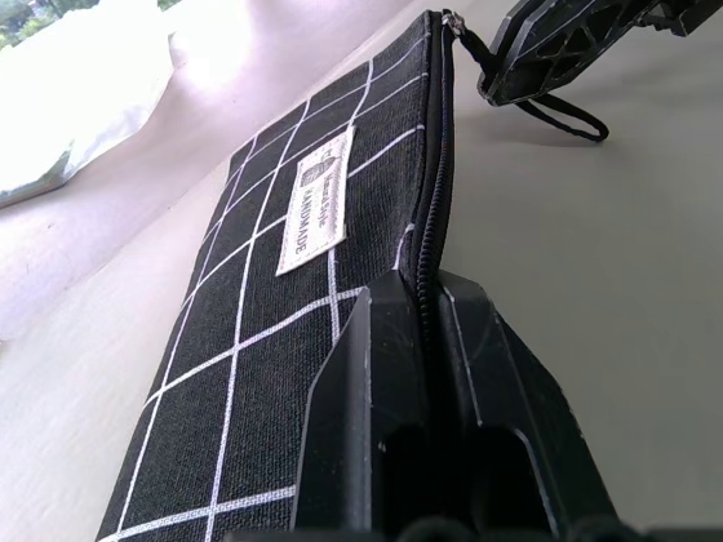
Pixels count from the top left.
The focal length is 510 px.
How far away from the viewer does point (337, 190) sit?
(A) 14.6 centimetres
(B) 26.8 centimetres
A
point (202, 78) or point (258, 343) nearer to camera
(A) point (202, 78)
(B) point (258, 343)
B
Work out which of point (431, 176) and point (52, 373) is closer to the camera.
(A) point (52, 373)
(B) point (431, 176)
B
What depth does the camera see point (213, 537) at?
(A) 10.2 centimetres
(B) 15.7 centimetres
A
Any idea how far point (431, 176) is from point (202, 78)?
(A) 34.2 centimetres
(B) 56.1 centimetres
A
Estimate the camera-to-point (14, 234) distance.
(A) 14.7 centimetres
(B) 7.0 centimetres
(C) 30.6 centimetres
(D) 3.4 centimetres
C
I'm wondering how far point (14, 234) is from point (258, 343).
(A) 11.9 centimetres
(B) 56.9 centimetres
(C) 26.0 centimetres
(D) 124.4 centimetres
C
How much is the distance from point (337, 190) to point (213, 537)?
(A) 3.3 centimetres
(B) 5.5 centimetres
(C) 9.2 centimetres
C
